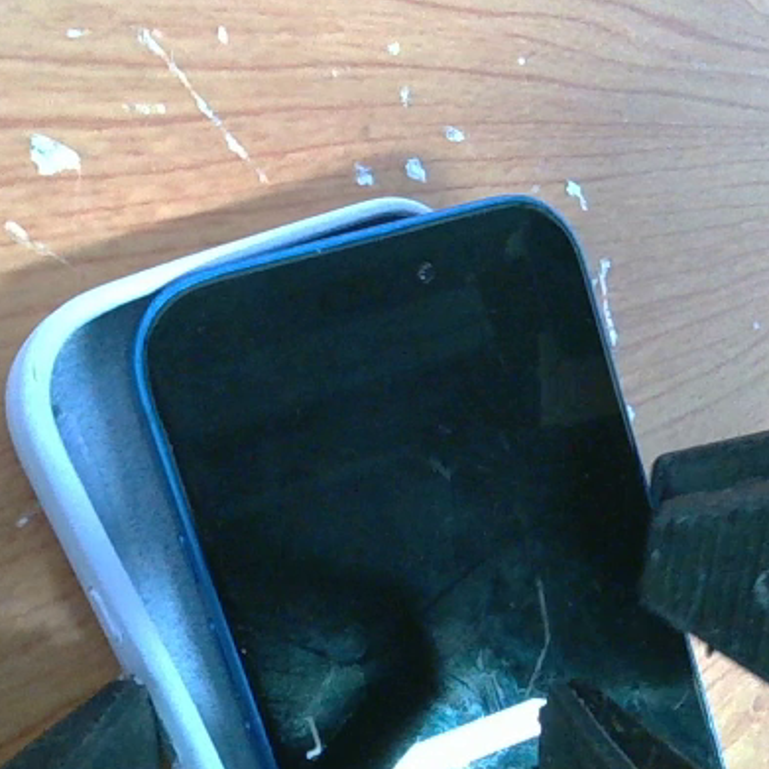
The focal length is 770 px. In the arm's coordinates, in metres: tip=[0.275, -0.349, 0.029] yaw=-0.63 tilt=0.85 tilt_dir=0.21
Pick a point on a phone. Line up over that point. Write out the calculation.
Phone: pixel (390, 425)
Spot straight below the gripper: (328, 723)
Offset right in the picture ≈ 0.007 m
Offset up in the picture ≈ 0.038 m
Picture right, in the arm's axes = (cos(yaw), sin(yaw)) = (cos(-0.63), sin(-0.63)) = (0.808, -0.589)
Picture up, in the arm's axes = (-sin(yaw), cos(yaw)) = (0.589, 0.808)
Move = offset right × picture right + offset up × picture up = 0.007 × (0.808, -0.589) + 0.038 × (0.589, 0.808) = (0.028, 0.027) m
Target = tip + move = (0.275, -0.349) + (0.028, 0.027) = (0.303, -0.322) m
Length of the move = √(0.028² + 0.027²) = 0.039 m
Lined up before moving (within 0.02 m)? 0.039 ≥ 0.02, so no
